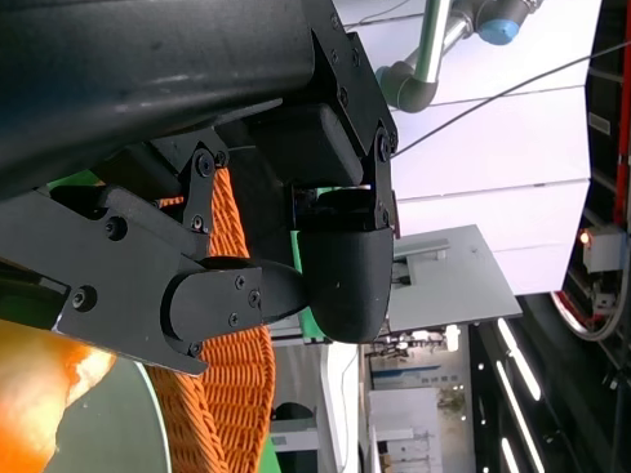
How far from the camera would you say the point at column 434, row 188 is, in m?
Estimated at 2.258 meters.
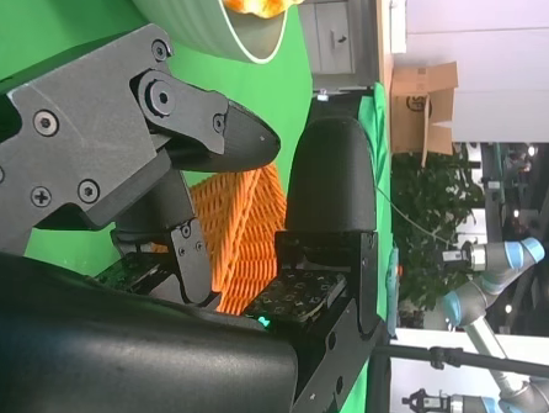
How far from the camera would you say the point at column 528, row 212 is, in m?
Estimated at 5.471 meters.
